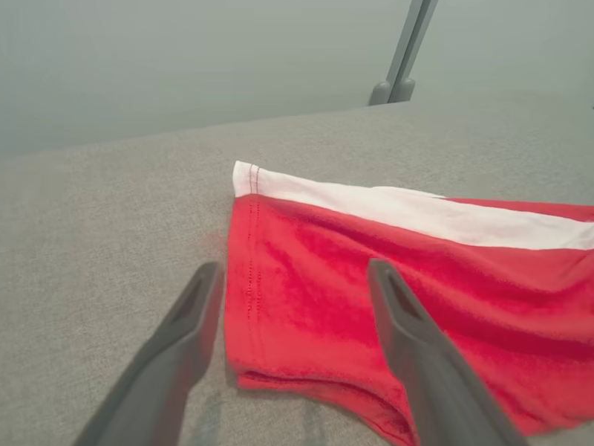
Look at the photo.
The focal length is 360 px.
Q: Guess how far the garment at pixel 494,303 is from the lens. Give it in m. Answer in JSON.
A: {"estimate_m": 0.215}
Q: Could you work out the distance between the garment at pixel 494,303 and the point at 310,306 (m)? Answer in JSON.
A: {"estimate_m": 0.114}
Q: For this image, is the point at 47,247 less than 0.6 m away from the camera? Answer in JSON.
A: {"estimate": true}
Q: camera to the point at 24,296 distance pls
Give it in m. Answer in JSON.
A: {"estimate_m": 0.198}
